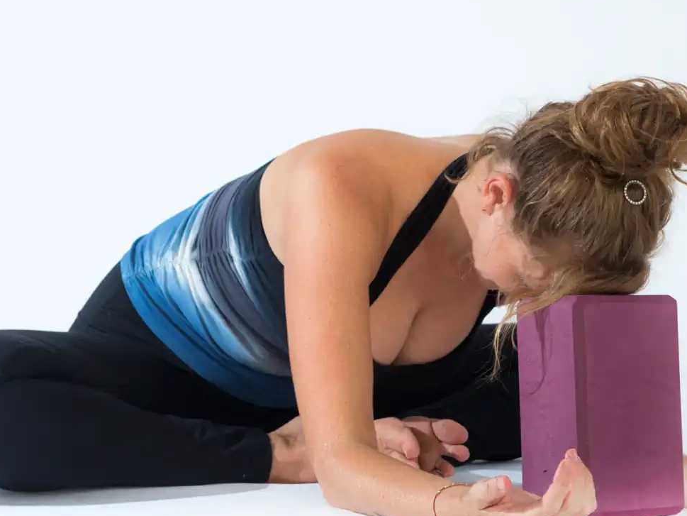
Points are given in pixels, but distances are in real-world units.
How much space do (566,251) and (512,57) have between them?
2.17 m

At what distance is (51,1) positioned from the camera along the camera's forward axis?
3608 mm

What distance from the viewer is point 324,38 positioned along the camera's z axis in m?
3.60

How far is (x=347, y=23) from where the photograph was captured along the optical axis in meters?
3.61

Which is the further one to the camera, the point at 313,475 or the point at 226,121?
the point at 226,121

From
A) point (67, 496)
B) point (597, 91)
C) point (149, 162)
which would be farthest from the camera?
point (149, 162)

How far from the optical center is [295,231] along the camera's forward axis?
1.60m

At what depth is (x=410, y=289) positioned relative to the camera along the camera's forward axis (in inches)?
73.0

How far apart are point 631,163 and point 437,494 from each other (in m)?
0.50

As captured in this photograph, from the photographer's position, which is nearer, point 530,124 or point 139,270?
point 530,124

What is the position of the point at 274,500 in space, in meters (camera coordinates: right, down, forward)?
(-0.11, 0.38, 1.79)

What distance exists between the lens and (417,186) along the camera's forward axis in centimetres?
171

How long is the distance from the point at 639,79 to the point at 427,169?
0.36 m

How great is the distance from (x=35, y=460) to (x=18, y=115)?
1.93 meters

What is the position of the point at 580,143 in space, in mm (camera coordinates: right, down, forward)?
(311, -151, 1477)

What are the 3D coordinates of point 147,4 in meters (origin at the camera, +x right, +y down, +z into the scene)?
(-0.61, -0.80, 3.61)

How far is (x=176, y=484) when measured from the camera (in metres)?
1.94

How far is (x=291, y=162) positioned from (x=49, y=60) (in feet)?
6.73

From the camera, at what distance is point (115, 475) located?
73.5 inches

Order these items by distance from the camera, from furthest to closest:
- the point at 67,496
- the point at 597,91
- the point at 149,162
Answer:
the point at 149,162
the point at 67,496
the point at 597,91

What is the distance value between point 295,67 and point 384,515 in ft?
7.47

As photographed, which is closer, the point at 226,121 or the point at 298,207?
the point at 298,207

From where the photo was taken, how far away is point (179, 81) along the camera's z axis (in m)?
3.55
